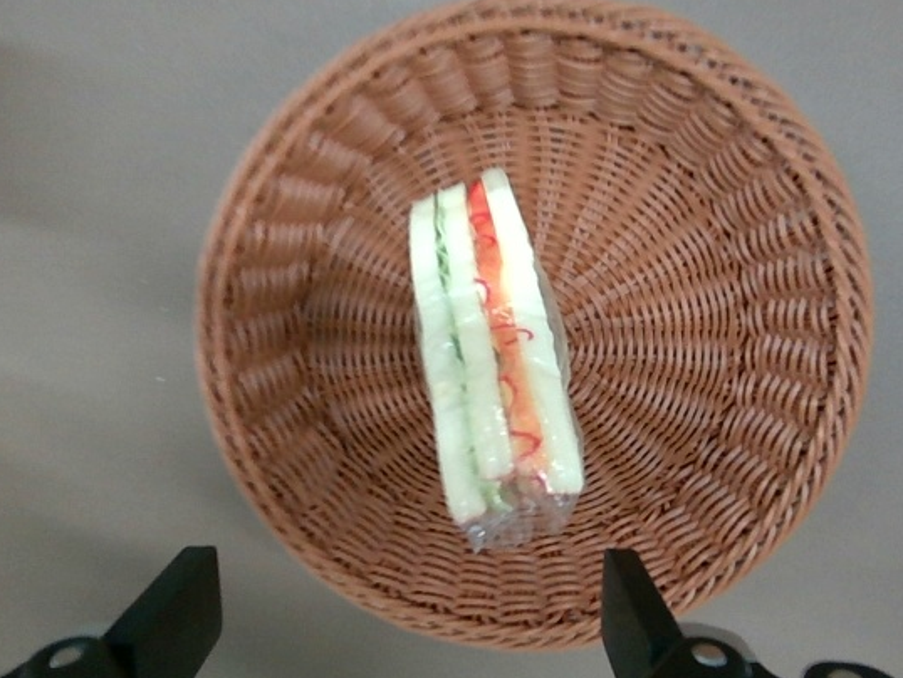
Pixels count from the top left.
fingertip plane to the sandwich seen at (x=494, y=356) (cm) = 9
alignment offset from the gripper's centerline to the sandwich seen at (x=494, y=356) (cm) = right: 2; up: 4
